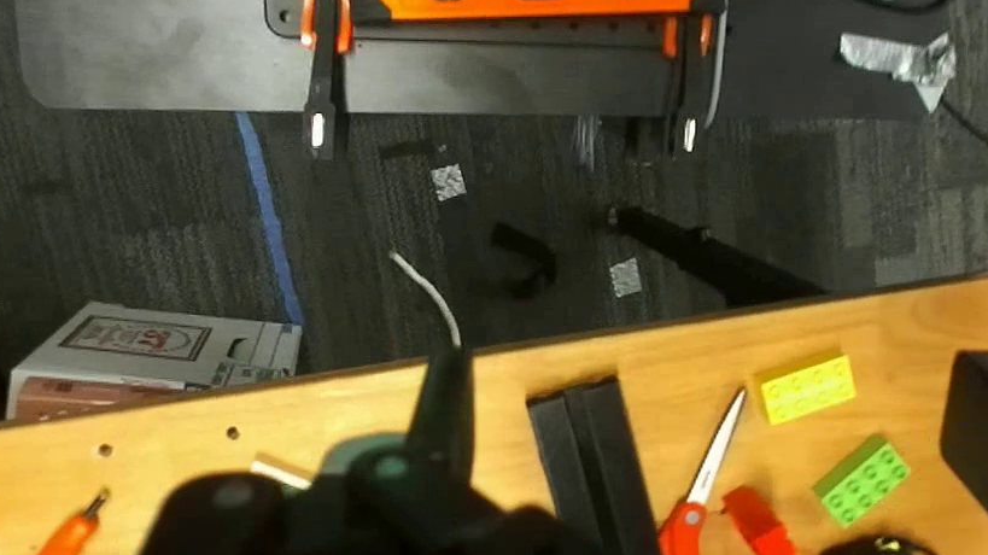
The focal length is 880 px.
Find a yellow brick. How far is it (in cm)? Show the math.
Location: (810, 386)
Opposite edges: (762, 400), (851, 371)
Size in pixels = √((851 − 762)² + (400 − 371)²) = 94 px
Physical size ≈ 6.6 cm
Depth = focal length × physical size / size in pixels = 880 × 6.6 / 94 = 61.8 cm
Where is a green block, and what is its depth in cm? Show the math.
Location: (867, 473)
Opposite edges: (827, 509), (895, 451)
Size in pixels = √((895 − 827)² + (509 − 451)²) = 89 px
Physical size ≈ 6.4 cm
Depth = focal length × physical size / size in pixels = 880 × 6.4 / 89 = 63.3 cm
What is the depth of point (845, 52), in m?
0.606
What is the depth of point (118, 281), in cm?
141.5
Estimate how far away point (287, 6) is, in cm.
54.5
